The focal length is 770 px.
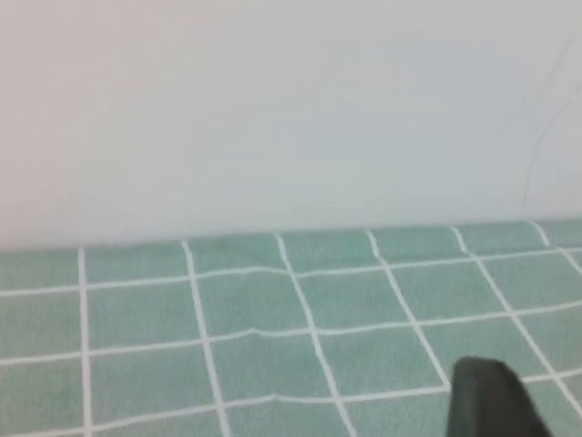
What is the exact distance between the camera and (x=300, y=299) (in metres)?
0.36

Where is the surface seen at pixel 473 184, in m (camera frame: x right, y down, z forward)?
(0.098, -0.018, 0.417)

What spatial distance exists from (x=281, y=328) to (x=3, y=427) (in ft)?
0.40

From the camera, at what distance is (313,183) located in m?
0.40

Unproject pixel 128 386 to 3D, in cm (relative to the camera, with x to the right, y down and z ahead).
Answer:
(-6.4, 6.7, 30.3)

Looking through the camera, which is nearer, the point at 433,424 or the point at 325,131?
the point at 433,424

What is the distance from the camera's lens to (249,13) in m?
0.34

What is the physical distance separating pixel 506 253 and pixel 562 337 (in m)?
0.07

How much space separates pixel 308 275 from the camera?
0.38 meters

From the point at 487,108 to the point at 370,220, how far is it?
0.274 feet

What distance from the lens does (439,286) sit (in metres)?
0.38

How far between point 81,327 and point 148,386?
0.05 metres

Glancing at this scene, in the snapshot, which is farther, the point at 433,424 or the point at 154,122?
the point at 154,122

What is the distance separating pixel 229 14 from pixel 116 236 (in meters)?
0.13

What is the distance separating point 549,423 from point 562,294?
9.1 cm

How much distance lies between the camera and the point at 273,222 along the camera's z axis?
0.41 m

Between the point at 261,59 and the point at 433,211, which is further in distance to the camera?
the point at 433,211

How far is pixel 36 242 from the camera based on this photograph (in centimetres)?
38.0

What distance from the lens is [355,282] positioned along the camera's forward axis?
1.225 feet

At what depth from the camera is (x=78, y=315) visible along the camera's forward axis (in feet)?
1.10

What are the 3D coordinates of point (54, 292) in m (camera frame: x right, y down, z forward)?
(-0.107, 0.034, 0.348)
